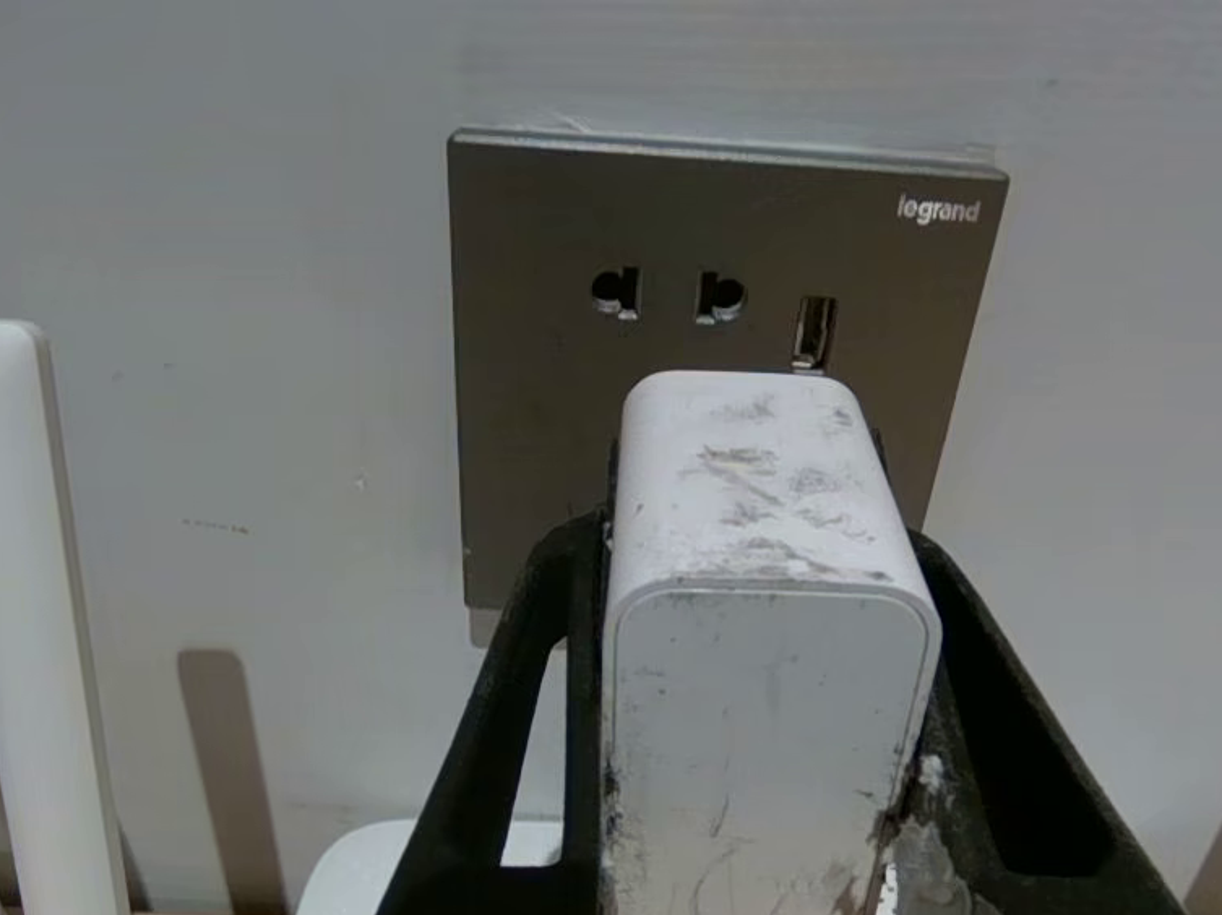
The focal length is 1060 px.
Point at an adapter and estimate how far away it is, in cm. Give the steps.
Pixel: (761, 713)
Opposite edges: (602, 685), (930, 690)
Span in the image = √((930 - 602)² + (690 - 685)²) = 328 px
Physical span ≈ 3.1 cm
Depth = focal length × physical span / span in the image = 1060 × 3.1 / 328 = 10.0 cm
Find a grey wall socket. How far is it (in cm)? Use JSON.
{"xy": [726, 260], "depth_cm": 16.9}
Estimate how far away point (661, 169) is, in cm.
16.2
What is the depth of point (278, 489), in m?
0.20
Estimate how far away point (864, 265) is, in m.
0.17
